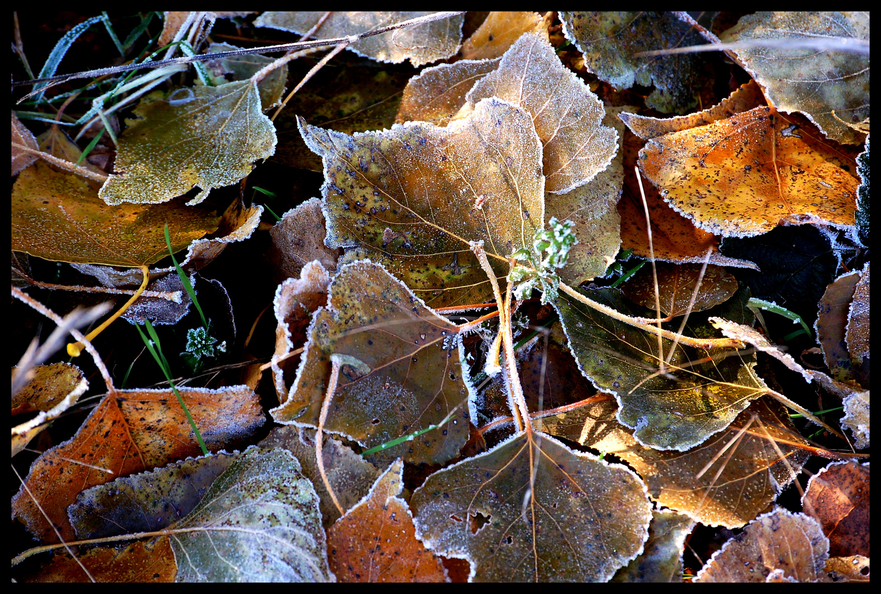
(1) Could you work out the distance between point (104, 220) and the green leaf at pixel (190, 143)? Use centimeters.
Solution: approximately 3.3 centimeters
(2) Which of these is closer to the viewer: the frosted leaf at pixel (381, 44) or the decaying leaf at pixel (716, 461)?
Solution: the decaying leaf
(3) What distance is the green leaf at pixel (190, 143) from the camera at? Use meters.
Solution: approximately 0.208 meters
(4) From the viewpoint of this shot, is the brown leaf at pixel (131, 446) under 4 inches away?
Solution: nope
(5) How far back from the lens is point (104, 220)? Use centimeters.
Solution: approximately 20.0 centimeters
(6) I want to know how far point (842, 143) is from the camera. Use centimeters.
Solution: approximately 20.3 centimeters
